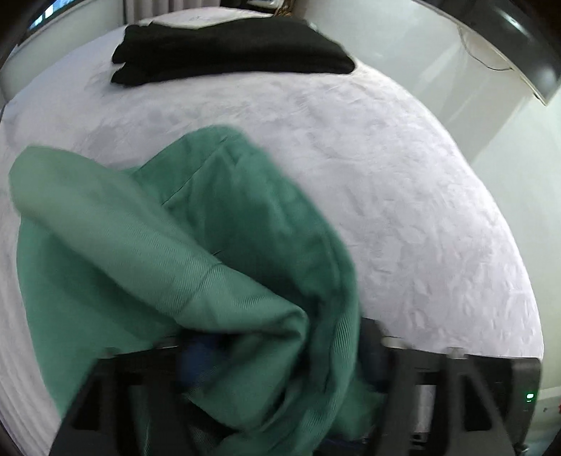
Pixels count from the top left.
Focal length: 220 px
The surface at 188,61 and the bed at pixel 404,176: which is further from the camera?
surface at 188,61
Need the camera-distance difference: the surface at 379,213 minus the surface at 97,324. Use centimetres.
7.8
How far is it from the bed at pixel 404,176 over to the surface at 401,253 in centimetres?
8.7
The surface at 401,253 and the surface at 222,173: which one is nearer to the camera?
surface at 222,173
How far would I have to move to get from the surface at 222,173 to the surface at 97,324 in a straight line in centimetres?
13.4
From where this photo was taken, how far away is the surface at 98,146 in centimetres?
17.0
